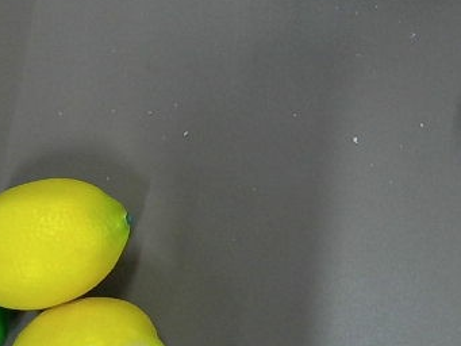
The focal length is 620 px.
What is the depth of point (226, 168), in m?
0.356
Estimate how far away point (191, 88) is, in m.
0.359
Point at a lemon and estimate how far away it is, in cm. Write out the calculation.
Position in the image: (42, 241)
Edge pixels: (25, 184), (64, 301)
Span in pixels = sqrt((64 - 25)^2 + (301 - 184)^2) = 123 px
Actual span ≈ 6.4 cm
Distance from the camera = focal length * actual span / span in pixels = 620 * 6.4 / 123 = 32.3 cm
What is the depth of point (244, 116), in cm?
35.5
